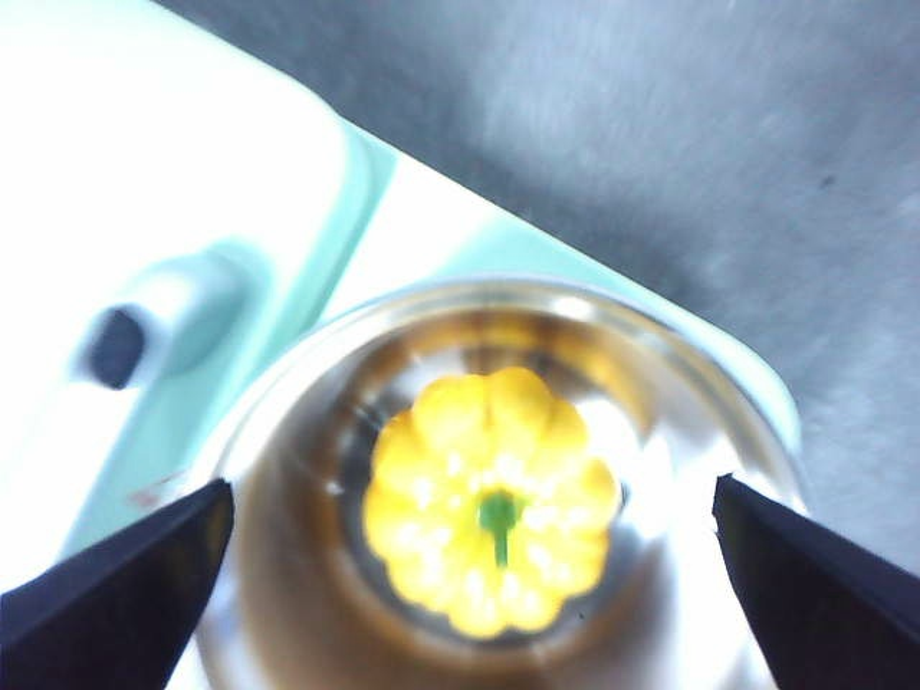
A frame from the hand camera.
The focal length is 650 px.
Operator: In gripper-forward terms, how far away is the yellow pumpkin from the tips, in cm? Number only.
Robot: 5.2
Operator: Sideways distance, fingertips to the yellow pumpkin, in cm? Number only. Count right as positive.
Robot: 0.5
